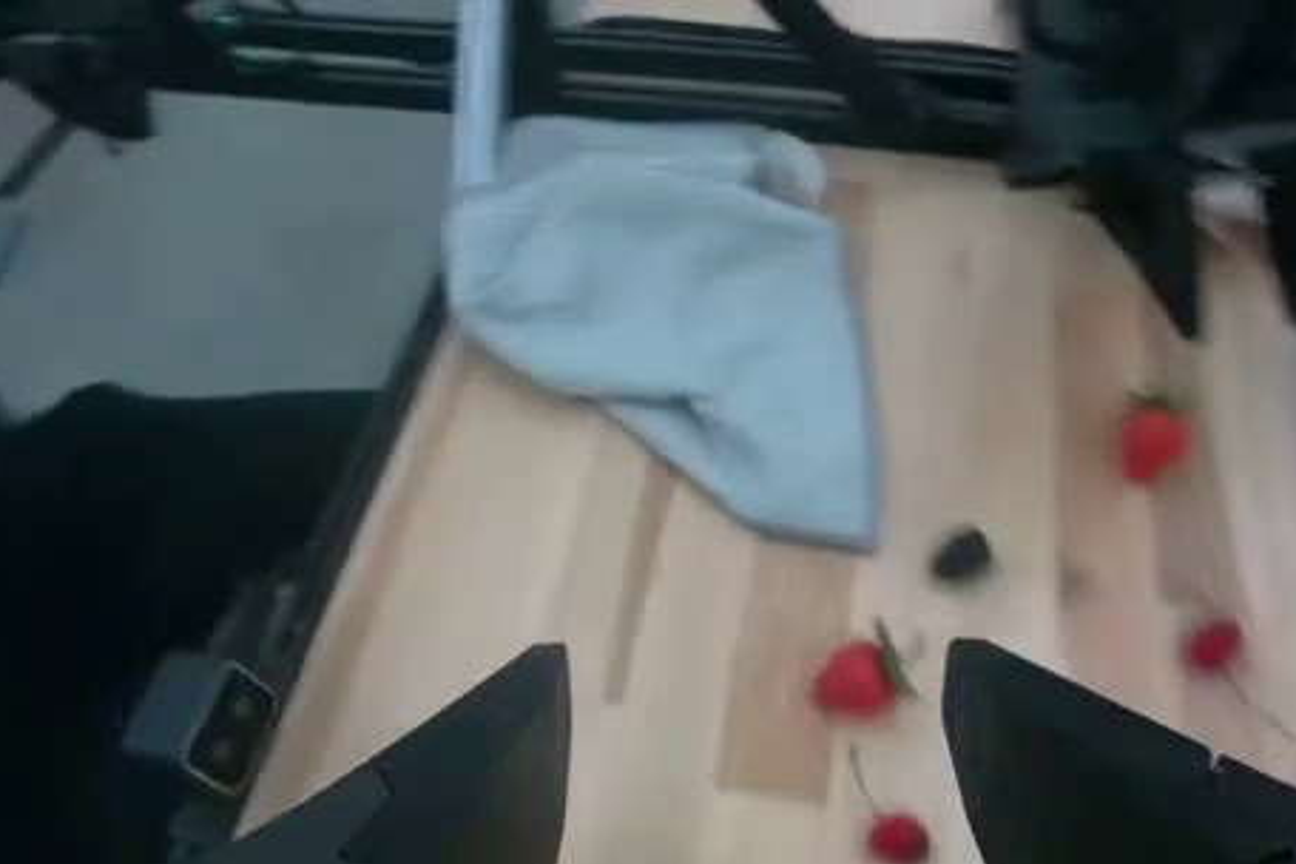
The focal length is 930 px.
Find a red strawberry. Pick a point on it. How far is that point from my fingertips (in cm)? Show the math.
Where the fingertips would meet: at (761, 677), depth ≈ 10.9 cm
Red strawberry: at (1158, 436), depth ≈ 42.1 cm
Ahead = object depth - fingertip depth = 42.1 - 10.9 = 31.2 cm
Right of the fingertips ≈ 21.2 cm
Down from the fingertips ≈ -5.7 cm
Total distance = sqrt(ahead^2 + right^2 + down^2) = sqrt(31.2^2 + 21.2^2 + (-5.7)^2) = 38.1 cm
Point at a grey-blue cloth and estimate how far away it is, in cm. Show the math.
Position in the image: (646, 251)
Edge pixels: (463, 322), (863, 339)
Span in the image = sqrt((863 - 463)^2 + (339 - 322)^2) = 400 px
True span ≈ 20.6 cm
Depth = focal length * true span / span in the image = 930 * 20.6 / 400 = 47.9 cm
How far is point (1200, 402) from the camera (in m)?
0.455
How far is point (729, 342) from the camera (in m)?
0.473
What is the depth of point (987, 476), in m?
0.439
